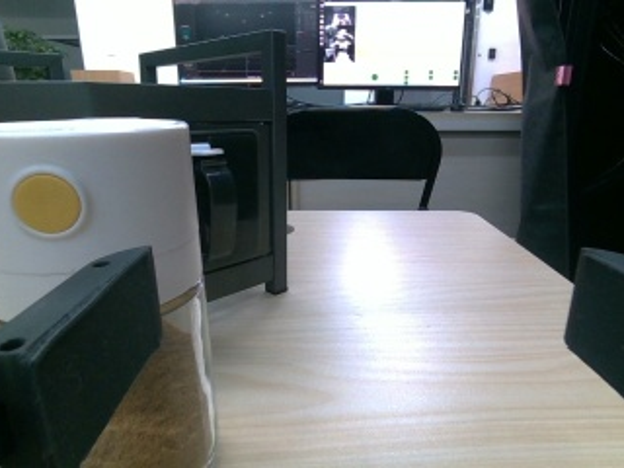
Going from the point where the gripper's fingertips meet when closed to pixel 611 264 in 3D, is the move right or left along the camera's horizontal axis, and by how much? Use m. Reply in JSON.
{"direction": "right", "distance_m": 0.048}

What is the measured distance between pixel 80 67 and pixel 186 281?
5065 millimetres

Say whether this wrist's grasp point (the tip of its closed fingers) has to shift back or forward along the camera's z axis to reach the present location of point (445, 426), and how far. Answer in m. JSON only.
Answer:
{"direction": "forward", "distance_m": 0.059}

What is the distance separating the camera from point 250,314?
0.263 m

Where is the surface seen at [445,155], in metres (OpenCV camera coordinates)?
(0.503, -0.297, 1.583)

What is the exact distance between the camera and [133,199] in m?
0.106

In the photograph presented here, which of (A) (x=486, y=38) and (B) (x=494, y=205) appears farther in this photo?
(A) (x=486, y=38)

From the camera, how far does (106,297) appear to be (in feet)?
0.233

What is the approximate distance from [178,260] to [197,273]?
1.1 centimetres

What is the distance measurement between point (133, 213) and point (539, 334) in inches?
9.05

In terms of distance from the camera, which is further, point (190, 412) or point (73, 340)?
point (190, 412)

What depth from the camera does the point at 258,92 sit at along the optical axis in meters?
0.235

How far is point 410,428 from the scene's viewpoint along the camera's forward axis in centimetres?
16.9

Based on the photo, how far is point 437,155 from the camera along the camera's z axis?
3.262ft

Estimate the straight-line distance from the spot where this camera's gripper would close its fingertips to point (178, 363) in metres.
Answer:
0.059

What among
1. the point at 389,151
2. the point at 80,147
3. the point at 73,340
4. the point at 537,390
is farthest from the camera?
the point at 389,151

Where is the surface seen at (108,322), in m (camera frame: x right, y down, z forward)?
(-0.034, 0.015, 0.071)

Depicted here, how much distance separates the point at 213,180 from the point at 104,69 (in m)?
4.744

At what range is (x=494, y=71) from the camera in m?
3.993

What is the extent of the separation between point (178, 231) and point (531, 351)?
19.9cm

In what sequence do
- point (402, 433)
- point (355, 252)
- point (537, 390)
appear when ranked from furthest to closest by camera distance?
1. point (355, 252)
2. point (537, 390)
3. point (402, 433)

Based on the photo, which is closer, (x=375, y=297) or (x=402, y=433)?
(x=402, y=433)

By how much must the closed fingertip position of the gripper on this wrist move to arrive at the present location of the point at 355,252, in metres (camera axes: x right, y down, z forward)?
(0.028, 0.008, 0.265)

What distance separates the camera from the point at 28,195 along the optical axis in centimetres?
9.8

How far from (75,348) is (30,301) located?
5.2 cm

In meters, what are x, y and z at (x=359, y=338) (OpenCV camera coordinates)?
(0.027, 0.058, 0.236)

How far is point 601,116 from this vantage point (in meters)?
1.157
